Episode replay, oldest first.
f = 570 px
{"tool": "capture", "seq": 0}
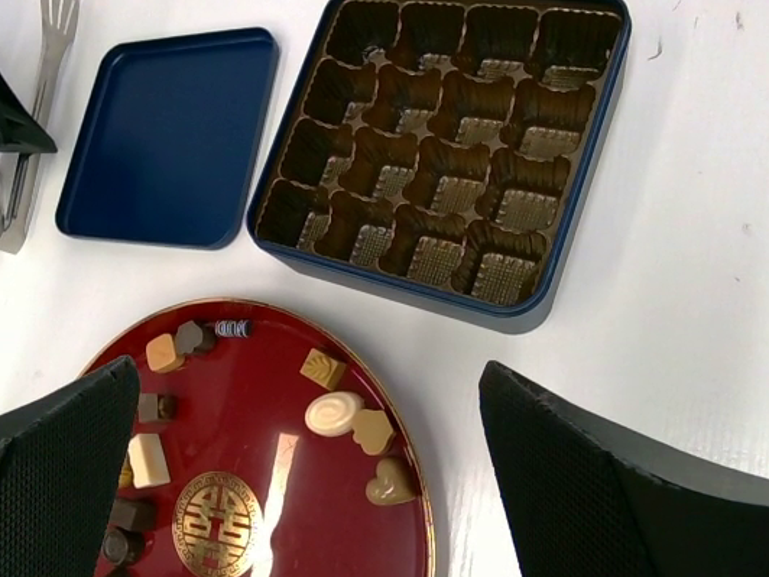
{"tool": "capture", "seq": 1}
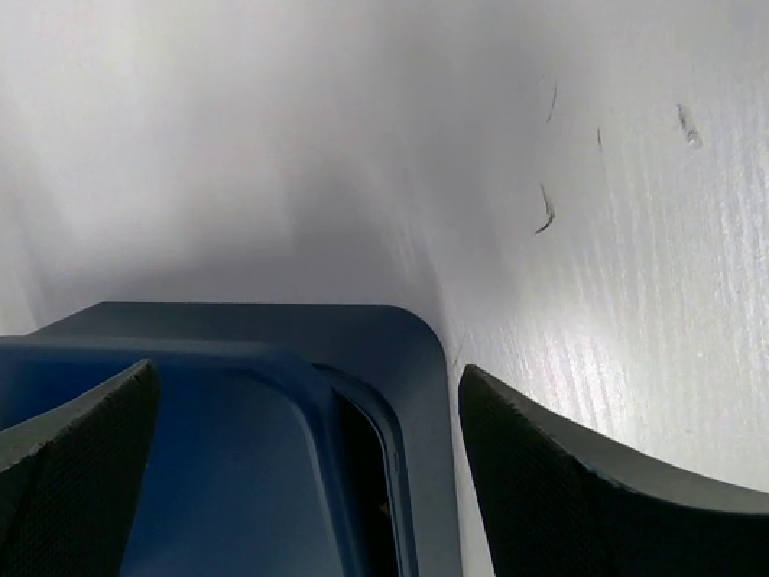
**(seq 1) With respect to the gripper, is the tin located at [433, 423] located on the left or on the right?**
right

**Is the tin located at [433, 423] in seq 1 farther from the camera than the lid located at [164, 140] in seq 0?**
no

